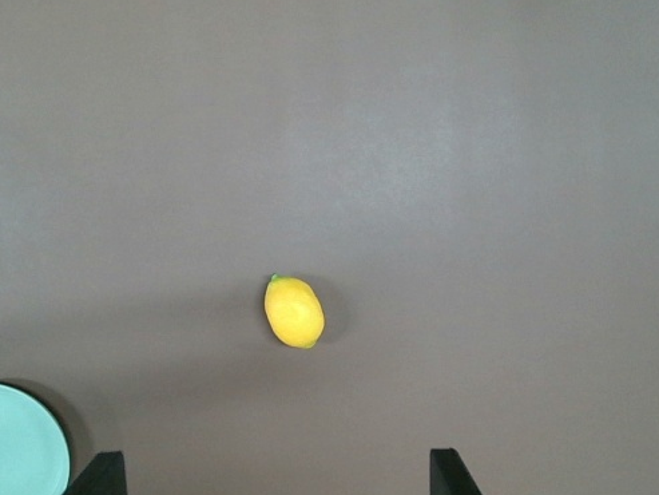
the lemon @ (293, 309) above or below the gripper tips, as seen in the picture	above
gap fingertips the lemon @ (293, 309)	408 millimeters
